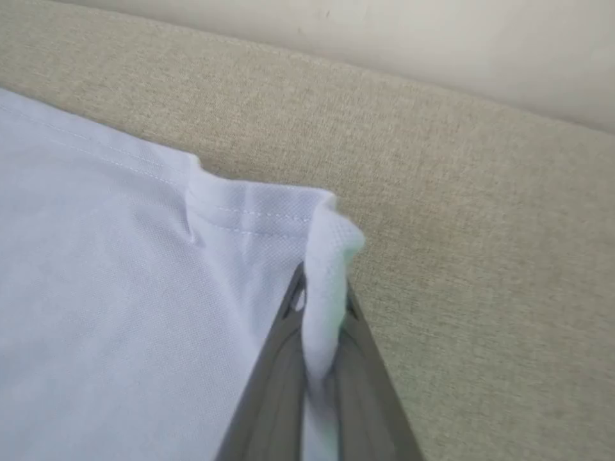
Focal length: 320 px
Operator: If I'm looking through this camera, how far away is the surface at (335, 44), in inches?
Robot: 11.3 in.
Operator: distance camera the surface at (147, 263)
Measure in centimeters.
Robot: 16.1 cm.
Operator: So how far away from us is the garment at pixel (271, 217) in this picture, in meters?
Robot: 0.156 m.
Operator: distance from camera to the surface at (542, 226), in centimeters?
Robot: 15.8 cm.
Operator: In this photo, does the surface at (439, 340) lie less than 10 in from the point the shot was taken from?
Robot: Yes.
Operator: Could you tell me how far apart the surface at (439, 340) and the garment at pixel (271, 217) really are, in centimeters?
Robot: 9.9 cm.
